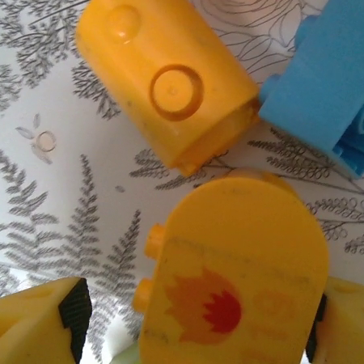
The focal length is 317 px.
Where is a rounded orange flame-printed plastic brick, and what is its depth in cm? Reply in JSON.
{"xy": [239, 276], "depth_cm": 7.2}
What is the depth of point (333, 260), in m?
0.10
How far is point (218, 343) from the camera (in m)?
0.07
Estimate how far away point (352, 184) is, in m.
0.09
